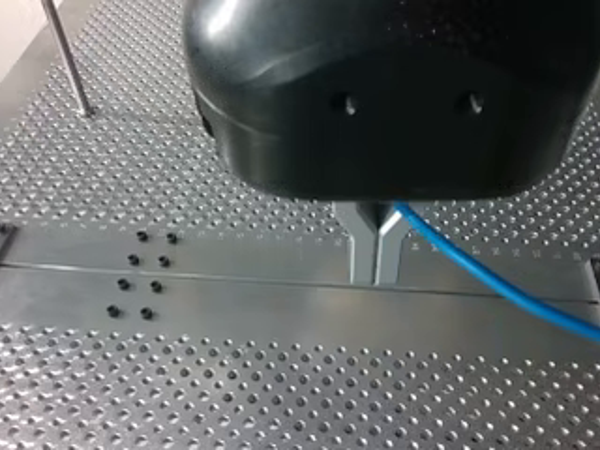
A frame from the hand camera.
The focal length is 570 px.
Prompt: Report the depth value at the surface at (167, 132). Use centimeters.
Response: 69.6

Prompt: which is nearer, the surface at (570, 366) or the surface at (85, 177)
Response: surface at (570, 366)

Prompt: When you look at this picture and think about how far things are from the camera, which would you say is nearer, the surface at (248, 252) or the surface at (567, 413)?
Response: surface at (567, 413)

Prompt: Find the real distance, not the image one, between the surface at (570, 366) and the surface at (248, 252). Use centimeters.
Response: 31.4

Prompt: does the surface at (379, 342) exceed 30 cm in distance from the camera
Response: yes

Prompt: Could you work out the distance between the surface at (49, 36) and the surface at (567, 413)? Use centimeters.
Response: 81.1

